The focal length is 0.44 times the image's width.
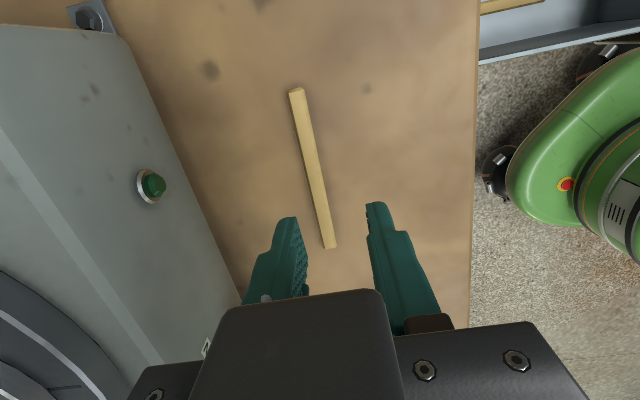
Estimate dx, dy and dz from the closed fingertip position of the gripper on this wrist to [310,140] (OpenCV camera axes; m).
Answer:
(-0.015, -0.058, 0.046)

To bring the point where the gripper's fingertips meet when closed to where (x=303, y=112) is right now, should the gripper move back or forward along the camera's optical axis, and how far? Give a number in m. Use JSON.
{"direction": "forward", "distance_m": 0.038}

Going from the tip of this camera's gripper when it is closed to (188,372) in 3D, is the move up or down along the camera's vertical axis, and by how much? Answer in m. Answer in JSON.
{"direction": "down", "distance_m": 0.025}

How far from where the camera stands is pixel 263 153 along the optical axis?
8.45 inches

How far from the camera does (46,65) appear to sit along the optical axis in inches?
4.64

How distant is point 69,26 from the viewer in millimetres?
181

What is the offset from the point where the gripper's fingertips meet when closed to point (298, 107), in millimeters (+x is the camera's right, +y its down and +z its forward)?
(-22, -78, 36)

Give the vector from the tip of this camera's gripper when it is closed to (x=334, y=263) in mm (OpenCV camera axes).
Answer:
(5, 39, 102)

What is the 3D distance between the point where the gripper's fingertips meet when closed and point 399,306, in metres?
0.073

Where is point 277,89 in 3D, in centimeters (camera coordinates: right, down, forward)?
(-2.8, -7.3, 19.4)

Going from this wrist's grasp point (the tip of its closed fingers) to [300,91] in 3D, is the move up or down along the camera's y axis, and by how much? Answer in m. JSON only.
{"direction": "up", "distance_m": 0.087}

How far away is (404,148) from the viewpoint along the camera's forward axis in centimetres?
21.0

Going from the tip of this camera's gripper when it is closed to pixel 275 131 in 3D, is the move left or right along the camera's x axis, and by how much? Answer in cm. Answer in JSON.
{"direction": "left", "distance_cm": 4.0}

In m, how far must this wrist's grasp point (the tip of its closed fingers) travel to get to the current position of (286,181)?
0.082

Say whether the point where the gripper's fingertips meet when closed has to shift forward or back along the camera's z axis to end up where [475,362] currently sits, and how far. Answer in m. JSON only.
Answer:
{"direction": "back", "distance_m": 0.098}

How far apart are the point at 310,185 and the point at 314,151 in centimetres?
2.6

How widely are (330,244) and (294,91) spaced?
12.3 centimetres

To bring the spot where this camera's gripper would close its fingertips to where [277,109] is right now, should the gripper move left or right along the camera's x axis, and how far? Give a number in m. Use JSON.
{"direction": "left", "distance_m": 0.037}

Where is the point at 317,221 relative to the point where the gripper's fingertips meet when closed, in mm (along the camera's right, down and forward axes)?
(-10, 0, 77)
